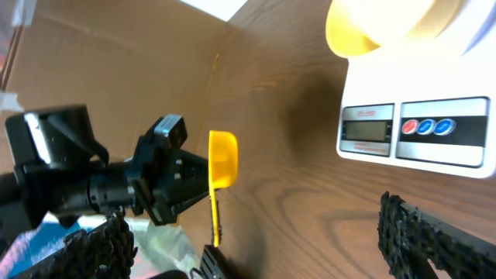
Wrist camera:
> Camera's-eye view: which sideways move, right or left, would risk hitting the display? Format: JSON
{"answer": "right"}
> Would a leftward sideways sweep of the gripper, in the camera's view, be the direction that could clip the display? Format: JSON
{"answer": "no"}
